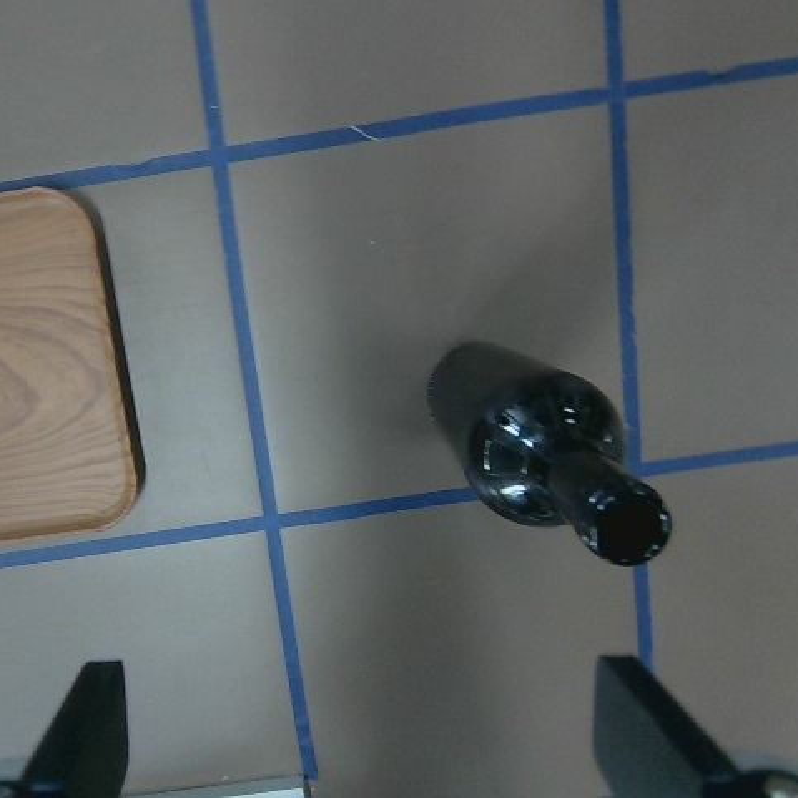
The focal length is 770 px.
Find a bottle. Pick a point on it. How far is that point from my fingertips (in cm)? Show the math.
Where the fingertips would meet: at (355, 678), depth ≈ 16.0 cm
Bottle: at (536, 436), depth ≈ 33.3 cm
Forward = object depth − fingertip depth = 33.3 − 16.0 = 17.3 cm
Right of the fingertips ≈ 9.1 cm
Down from the fingertips ≈ -4.3 cm
Total distance = √(forward² + right² + down²) = √(17.3² + 9.1² + (-4.3)²) = 20.0 cm
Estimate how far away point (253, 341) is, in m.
0.50
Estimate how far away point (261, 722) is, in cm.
55.0
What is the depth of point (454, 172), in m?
0.47
